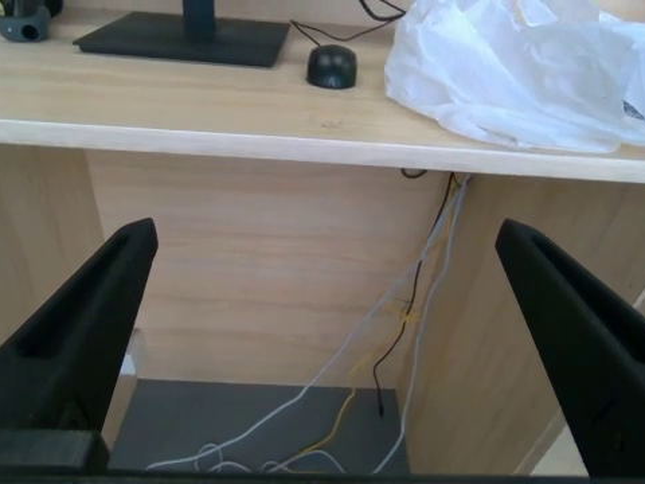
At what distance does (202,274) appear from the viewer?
3.095 ft

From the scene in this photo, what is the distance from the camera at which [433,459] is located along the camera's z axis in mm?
942

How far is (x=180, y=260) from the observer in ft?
3.010

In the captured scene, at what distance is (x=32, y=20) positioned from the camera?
46.7 cm

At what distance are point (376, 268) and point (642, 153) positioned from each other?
0.612 m

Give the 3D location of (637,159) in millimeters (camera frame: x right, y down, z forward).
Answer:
(253, -66, 362)

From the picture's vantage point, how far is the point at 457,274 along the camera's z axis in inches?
33.15

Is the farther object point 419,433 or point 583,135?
point 419,433

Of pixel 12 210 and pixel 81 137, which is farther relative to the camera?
pixel 12 210

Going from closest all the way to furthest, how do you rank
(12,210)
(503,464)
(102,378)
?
1. (102,378)
2. (12,210)
3. (503,464)

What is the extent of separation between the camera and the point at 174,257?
0.914 metres

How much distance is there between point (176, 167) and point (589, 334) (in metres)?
0.794

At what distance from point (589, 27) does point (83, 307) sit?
33.3 centimetres

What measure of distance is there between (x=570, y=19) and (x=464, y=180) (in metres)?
0.319

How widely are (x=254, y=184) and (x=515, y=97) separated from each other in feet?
1.827

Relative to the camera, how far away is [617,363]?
8.4 cm

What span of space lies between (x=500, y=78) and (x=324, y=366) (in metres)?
0.911

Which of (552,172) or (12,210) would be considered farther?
(12,210)

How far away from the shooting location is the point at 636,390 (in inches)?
3.10

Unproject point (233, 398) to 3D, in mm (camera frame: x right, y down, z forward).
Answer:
(-233, 404, 1095)

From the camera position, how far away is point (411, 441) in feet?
3.482

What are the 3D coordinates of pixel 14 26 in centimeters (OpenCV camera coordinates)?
(-34.5, -24.2, 46.2)

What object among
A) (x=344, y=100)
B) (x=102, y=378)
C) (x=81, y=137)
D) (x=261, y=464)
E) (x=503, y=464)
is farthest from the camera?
(x=261, y=464)
